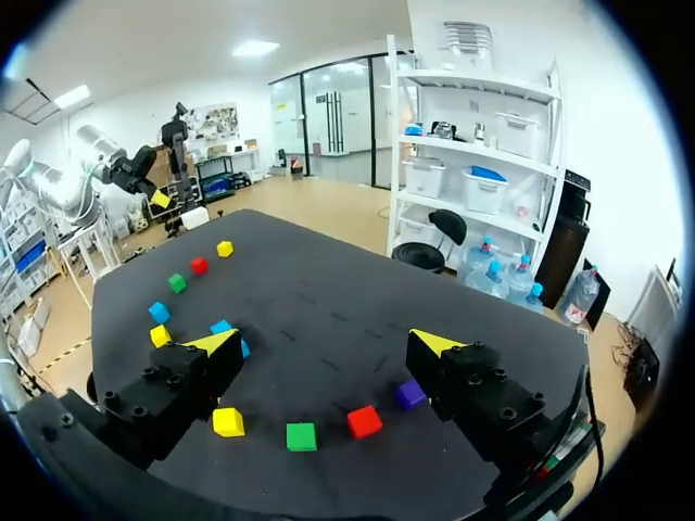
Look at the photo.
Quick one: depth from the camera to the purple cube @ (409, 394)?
21.9cm
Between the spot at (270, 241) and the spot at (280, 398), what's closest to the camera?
The spot at (280, 398)
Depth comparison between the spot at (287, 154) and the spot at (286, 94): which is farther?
The spot at (287, 154)
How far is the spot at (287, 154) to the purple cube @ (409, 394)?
495.2cm
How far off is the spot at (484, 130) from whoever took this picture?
106.8cm
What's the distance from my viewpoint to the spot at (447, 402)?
6.1cm
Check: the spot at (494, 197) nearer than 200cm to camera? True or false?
True
